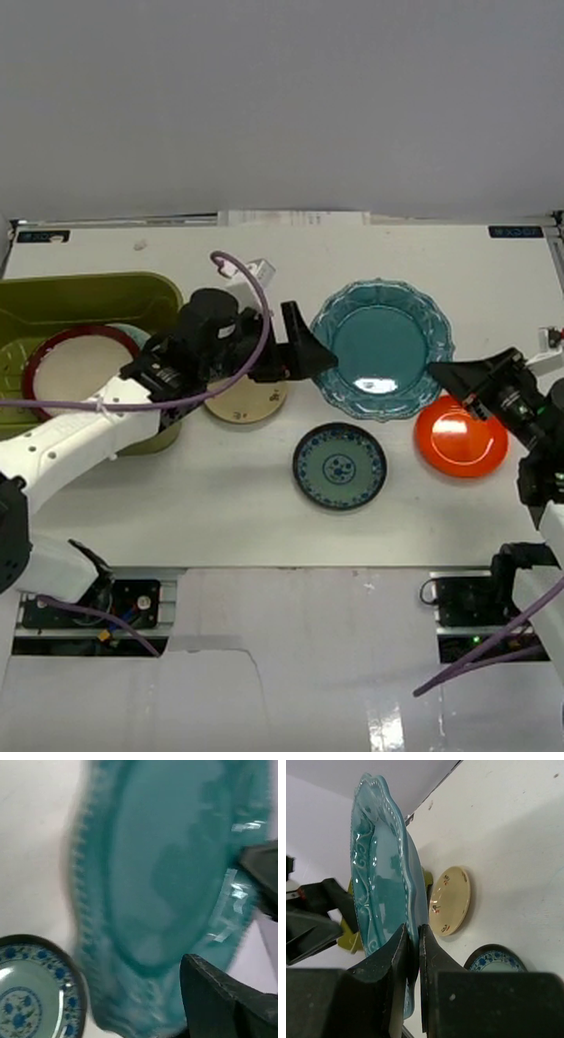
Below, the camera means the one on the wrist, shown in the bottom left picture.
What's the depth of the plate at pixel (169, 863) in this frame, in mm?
The camera is 181 mm from the plate at pixel (169, 863).
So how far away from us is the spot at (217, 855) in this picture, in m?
The camera is 0.251 m from the spot at (217, 855).
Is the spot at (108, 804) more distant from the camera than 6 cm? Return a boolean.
true
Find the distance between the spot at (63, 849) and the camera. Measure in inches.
It's roughly 15.8 in from the lens.
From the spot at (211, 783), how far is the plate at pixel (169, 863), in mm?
67 mm or so.
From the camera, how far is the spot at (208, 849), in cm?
23.4 cm from the camera.
